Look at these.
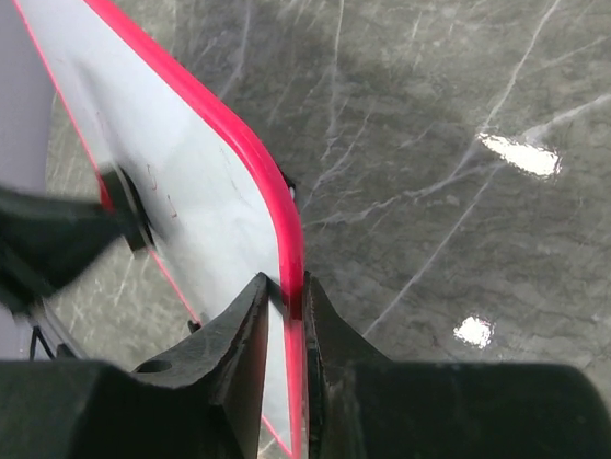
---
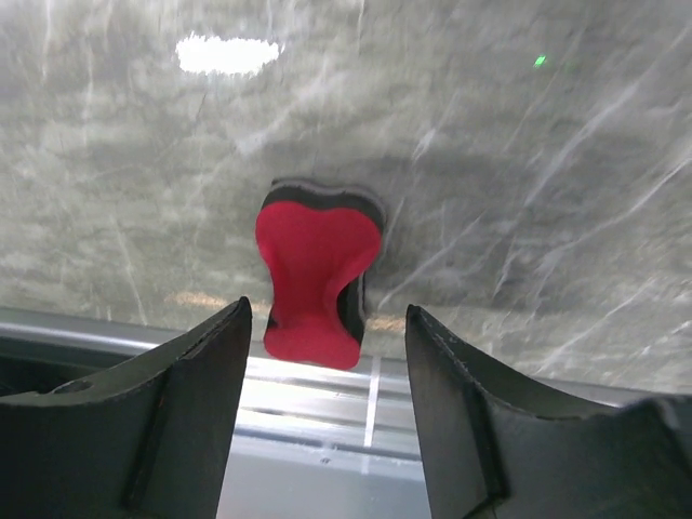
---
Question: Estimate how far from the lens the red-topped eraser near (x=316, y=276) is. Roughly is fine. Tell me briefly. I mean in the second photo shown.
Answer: Close to 13 cm.

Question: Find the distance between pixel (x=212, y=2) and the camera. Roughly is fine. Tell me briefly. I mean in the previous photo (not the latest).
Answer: Somewhere near 42 cm.

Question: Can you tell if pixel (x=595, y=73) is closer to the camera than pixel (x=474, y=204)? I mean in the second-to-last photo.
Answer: yes

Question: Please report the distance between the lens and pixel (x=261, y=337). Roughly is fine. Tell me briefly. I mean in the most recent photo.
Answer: Looks like 19 cm.

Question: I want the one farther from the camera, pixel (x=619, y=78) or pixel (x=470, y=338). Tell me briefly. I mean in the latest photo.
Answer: That would be pixel (x=470, y=338).

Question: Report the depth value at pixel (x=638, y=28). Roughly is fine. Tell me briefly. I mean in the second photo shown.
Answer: About 10 cm from the camera.

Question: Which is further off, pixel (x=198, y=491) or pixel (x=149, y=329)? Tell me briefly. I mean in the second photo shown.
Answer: Pixel (x=149, y=329) is more distant.

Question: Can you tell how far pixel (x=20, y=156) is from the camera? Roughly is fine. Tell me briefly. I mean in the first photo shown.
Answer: Close to 73 cm.

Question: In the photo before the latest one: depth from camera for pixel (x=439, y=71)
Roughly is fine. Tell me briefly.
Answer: Close to 27 cm.

